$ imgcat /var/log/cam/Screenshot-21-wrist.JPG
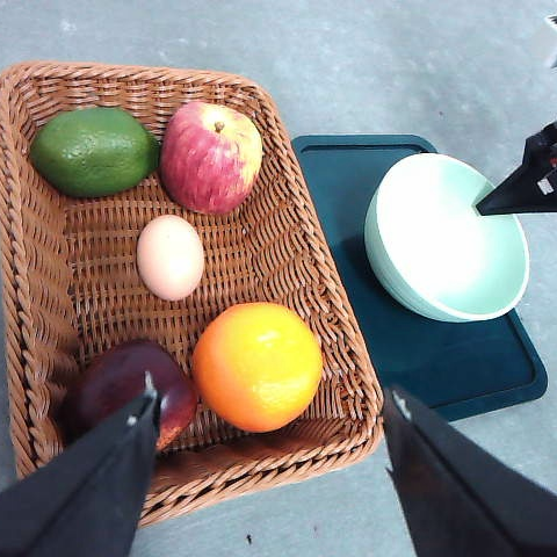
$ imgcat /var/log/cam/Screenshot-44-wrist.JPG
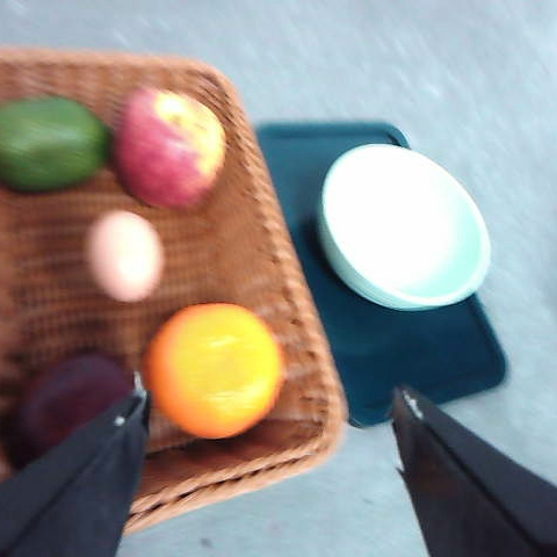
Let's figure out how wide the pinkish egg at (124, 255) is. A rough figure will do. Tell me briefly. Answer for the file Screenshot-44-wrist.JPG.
5 cm wide.

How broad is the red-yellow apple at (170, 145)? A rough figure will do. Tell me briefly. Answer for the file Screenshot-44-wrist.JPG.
About 7 cm, judging by the image.

